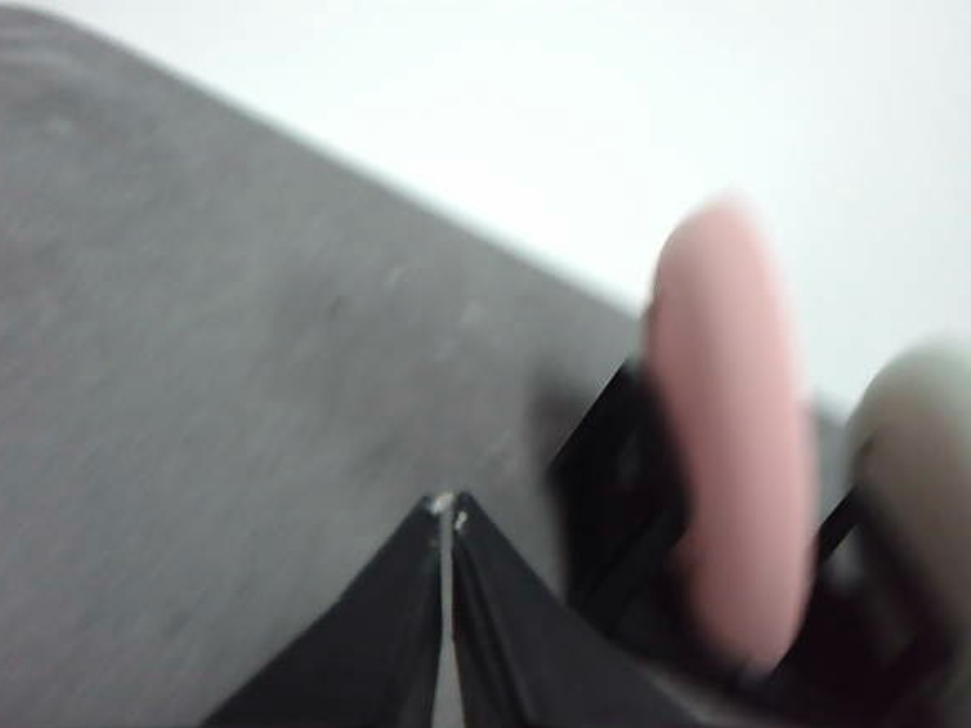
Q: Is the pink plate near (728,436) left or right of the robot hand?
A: Right.
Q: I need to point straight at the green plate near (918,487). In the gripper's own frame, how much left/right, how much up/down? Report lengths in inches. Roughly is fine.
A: 9 inches to the right, 5 inches down.
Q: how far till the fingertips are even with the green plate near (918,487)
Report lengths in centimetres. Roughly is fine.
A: ~20 centimetres.
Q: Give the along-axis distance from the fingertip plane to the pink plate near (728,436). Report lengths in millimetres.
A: ~152 millimetres.
